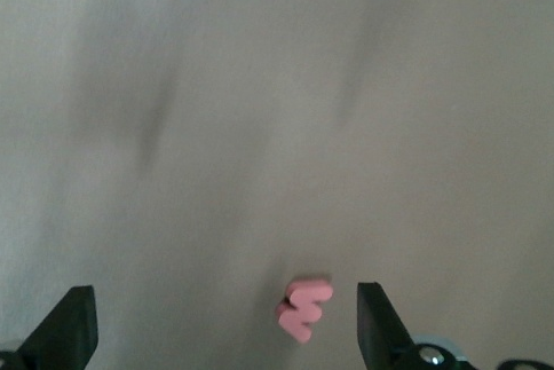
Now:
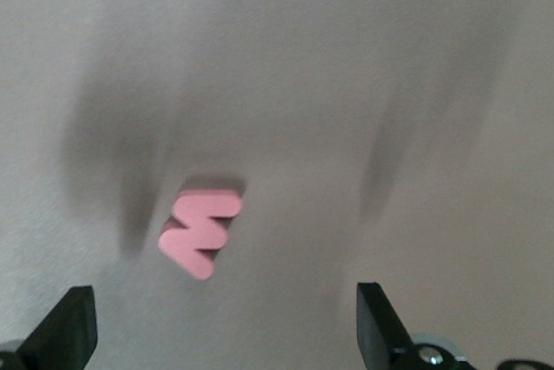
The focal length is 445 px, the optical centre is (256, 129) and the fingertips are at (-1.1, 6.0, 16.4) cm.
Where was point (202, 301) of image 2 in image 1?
[299, 356]
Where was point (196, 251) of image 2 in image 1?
[301, 324]
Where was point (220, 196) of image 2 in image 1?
[320, 287]
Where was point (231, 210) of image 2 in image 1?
[326, 296]
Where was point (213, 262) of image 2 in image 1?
[311, 331]
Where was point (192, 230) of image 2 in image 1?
[301, 311]
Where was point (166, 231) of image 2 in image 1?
[284, 311]
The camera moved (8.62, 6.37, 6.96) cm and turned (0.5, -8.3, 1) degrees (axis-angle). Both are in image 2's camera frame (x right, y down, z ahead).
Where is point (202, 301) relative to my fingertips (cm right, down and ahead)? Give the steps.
Same point in image 1: (299, 356)
Lens distortion: small
Without the rotation = (299, 356) rotated by (-0.5, 8.3, -1) degrees = (370, 365)
Shift in x = 370 - 202 = 168 px
Pixels from centre = 370 - 256 = 114 px
Depth = (focal length * move right - pixels from centre * move ahead) / shift = (445 * 8.62 - 114 * 6.96) / 168 = (3835.9 - 793.44) / 168 = 3042.46 / 168 = 18.1 cm
Right of the camera = (x - centre x) * depth / focal length = (202 - 256) * 18.1 / 445 = -2.2 cm
Down from the camera = (y - centre y) * depth / focal length = (301 - 129) * 18.1 / 445 = 7.0 cm
Offset = (right, down, depth) - fingertips = (-2.2, 7.0, 18.1) - (-1.1, 6.0, 16.4) = (-1.1, 1.0, 1.7) cm
If I closed now, would that point be between the fingertips? no
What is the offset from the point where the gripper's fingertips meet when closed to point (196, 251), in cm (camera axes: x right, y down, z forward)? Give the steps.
Same point in image 1: (301, 324)
Lens distortion: small
Without the rotation = (301, 324) rotated by (-0.5, 8.3, -1) degrees = (371, 332)
Shift in x = 371 - 196 = 175 px
Pixels from centre = 371 - 256 = 115 px
Depth = (focal length * move right - pixels from centre * move ahead) / shift = (445 * 8.62 - 115 * 6.96) / 175 = (3835.9 - 800.4) / 175 = 3035.5 / 175 = 17.3 cm
Right of the camera = (x - centre x) * depth / focal length = (196 - 256) * 17.3 / 445 = -2.3 cm
Down from the camera = (y - centre y) * depth / focal length = (251 - 129) * 17.3 / 445 = 4.7 cm
Offset = (right, down, depth) - fingertips = (-2.3, 4.7, 17.3) - (-1.1, 6.0, 16.4) = (-1.2, -1.3, 0.9) cm
If I closed now, would that point be between the fingertips? maybe
